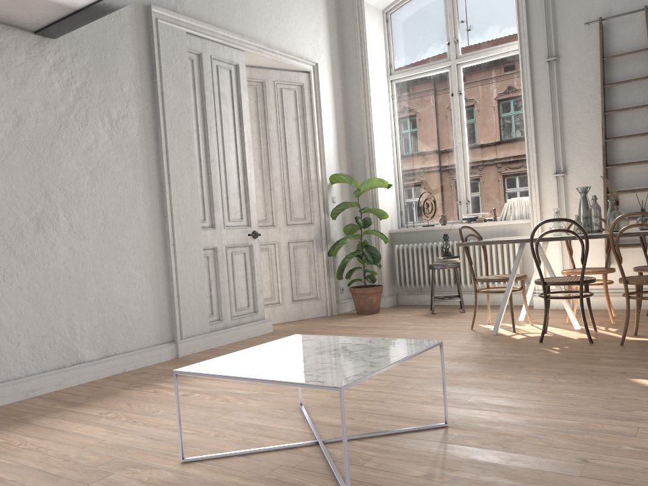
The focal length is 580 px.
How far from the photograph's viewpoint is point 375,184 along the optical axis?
659cm

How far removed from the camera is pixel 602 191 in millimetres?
5672

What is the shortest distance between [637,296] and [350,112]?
4.23 meters

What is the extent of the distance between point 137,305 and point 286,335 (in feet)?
5.02

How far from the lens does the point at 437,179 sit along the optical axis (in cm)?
719

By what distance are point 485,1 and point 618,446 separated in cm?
576

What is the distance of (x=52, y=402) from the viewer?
3.64 metres

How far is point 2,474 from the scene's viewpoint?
2.47 m

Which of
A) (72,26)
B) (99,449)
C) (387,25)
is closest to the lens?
(99,449)

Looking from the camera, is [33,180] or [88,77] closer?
[33,180]

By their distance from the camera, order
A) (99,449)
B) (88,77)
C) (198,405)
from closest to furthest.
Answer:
(99,449), (198,405), (88,77)

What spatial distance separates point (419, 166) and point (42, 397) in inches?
199

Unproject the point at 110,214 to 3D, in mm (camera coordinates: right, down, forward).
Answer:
(-1620, -220, 4431)

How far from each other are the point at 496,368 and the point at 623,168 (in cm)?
299

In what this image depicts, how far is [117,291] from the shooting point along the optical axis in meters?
4.44

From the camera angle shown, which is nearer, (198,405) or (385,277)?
(198,405)

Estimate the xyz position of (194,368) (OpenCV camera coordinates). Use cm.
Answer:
(-54, 53, 245)

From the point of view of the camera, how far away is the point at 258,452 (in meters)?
2.51

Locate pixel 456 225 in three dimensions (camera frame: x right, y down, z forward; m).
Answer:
(1.54, -0.21, 6.75)

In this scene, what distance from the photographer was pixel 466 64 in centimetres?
689

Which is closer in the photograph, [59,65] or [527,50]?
[59,65]

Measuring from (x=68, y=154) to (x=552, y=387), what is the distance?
353 cm

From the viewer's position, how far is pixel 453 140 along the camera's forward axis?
7.04m
